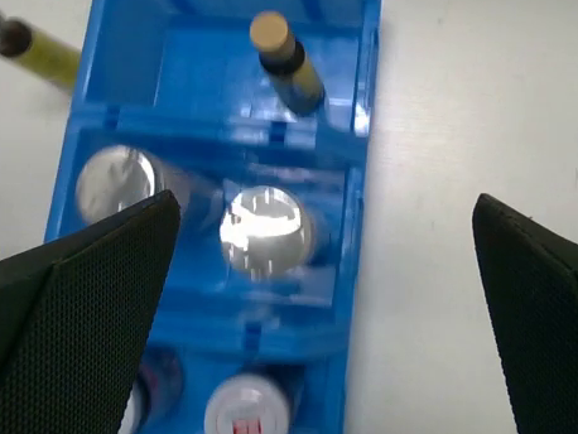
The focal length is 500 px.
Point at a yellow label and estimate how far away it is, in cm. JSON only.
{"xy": [51, 59], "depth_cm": 44.3}
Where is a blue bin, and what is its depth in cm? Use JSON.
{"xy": [174, 86], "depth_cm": 50.3}
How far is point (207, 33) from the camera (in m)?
0.511
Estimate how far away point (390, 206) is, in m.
0.466
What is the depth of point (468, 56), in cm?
48.8
